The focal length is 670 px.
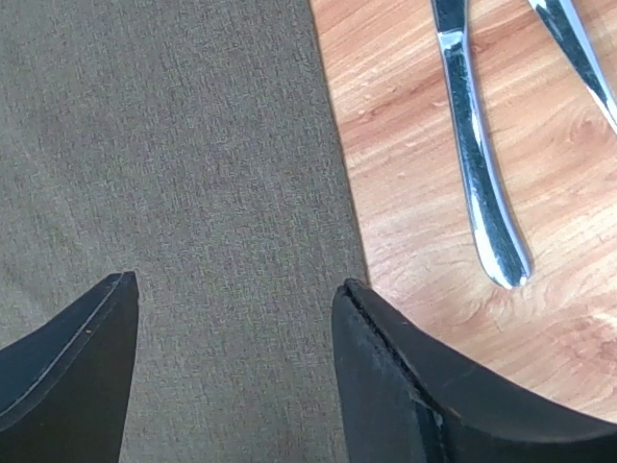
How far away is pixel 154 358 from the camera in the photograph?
407 mm

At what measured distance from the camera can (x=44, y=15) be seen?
15.46 inches

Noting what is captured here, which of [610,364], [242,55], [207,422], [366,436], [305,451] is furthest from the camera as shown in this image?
[207,422]

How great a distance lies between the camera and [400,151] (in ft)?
1.061

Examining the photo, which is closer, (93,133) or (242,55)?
(242,55)

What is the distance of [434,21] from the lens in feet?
1.000

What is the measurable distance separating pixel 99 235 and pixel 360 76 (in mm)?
190

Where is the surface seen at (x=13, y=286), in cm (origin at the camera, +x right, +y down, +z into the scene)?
(-20.4, 3.8, 44.5)

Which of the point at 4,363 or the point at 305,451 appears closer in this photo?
the point at 4,363

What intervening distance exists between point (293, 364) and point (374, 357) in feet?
0.895

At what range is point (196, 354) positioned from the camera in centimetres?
39.3

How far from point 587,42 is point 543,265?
0.095 m

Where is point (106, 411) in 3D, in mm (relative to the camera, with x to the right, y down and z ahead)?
(-35, 31, 114)

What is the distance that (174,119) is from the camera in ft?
1.212

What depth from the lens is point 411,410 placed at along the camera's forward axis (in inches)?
3.21

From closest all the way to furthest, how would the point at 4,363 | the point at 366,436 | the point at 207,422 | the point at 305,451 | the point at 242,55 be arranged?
the point at 4,363 < the point at 366,436 < the point at 242,55 < the point at 305,451 < the point at 207,422

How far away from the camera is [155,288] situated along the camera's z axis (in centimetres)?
39.7

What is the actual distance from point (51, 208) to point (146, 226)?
7.5cm

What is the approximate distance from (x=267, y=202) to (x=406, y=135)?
82mm

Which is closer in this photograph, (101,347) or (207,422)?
(101,347)

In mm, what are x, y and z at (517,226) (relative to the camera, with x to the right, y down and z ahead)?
(91, -2, 308)

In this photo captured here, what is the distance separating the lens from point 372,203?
33.4cm

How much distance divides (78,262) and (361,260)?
187mm
